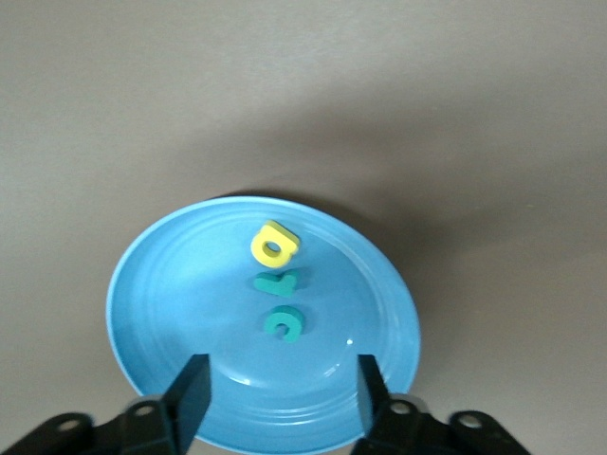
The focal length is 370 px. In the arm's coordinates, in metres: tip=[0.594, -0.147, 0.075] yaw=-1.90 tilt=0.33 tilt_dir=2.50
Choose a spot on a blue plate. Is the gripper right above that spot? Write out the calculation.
Blue plate: pixel (184, 299)
Where the gripper would land: (301, 283)
Gap right in the image ≈ -0.079 m
Gap up in the image ≈ -0.014 m
Image right, in the arm's axes = (cos(yaw), sin(yaw)) = (cos(-1.90), sin(-1.90)) = (-0.323, -0.946)
Image up, in the arm's axes = (-sin(yaw), cos(yaw)) = (0.946, -0.323)
Move = gap right × image right + gap up × image up = -0.079 × (-0.323, -0.946) + (-0.014) × (0.946, -0.323) = (0.012, 0.079) m
Goal = tip + move = (0.594, -0.147) + (0.012, 0.079) = (0.606, -0.068) m
Length of the move = √(0.012² + 0.079²) = 0.080 m
Lined up (within 0.02 m)? 0.080 ≥ 0.02, so no
